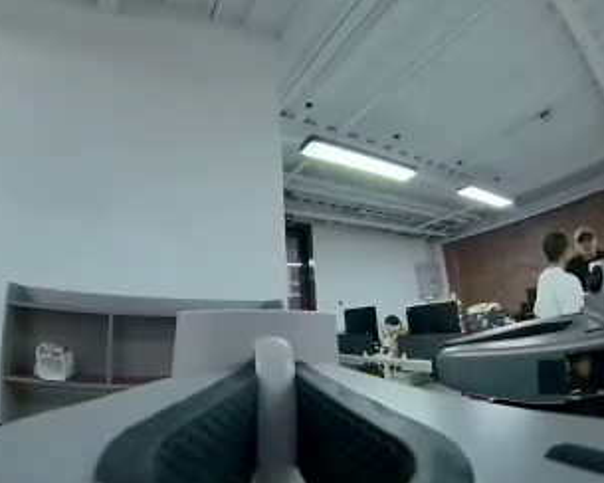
### Distance of the point at <309, 96> from camera < 100cm? Answer yes or no.
no

### how far away is the point at <490, 288> from the camera in this shot
It's about 467.8cm away.

### Camera-to-point at <393, 99> range?
Looks like 227.7cm.

### What's the distance to the point at <0, 127> from the camera position?
Roughly 75.7cm.

### What's the 3D distance the point at <446, 406> to the point at <309, 96>?
~243.6cm

### Could you estimate how far the point at <446, 406> is from the camera?
The camera is 7.5cm from the point at <446, 406>.

